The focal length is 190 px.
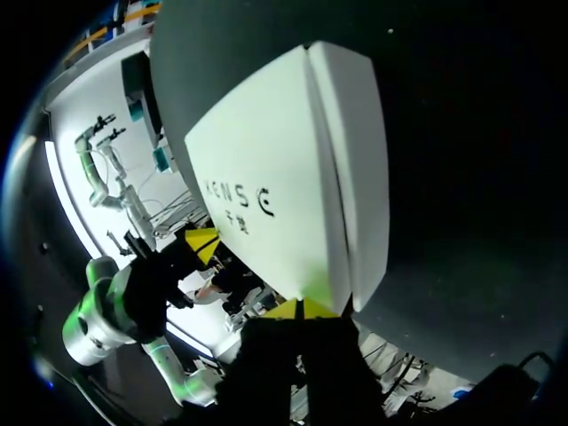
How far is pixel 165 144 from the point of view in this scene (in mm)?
1948

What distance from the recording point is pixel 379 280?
11.5 cm

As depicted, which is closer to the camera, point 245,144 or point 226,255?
point 245,144

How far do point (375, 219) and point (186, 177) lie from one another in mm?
614

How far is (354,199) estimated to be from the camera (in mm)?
66

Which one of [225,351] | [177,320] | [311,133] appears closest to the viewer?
[311,133]

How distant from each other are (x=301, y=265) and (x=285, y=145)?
0.06 m

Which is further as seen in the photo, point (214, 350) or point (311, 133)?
point (214, 350)

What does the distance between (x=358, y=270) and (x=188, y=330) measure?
452.6 cm

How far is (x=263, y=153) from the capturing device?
71 millimetres

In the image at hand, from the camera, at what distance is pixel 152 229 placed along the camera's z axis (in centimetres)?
132.8

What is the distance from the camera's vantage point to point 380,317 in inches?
6.54

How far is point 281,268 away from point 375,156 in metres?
0.08

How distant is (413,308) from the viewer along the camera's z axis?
12.2 cm

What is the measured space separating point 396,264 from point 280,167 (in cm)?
10.1

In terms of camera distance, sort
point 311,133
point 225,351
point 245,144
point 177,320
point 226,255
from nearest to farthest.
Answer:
point 311,133, point 245,144, point 226,255, point 177,320, point 225,351

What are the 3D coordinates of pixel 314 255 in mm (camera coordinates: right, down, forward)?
(8, 12, 81)

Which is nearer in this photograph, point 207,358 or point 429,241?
point 429,241

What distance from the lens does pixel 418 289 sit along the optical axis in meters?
0.11

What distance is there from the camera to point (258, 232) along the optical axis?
11.0 centimetres

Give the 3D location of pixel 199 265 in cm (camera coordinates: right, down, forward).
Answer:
(-12.3, 4.8, 20.8)

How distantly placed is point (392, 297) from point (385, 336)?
93 millimetres

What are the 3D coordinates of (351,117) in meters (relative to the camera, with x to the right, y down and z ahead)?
(0.018, -0.037, 0.053)
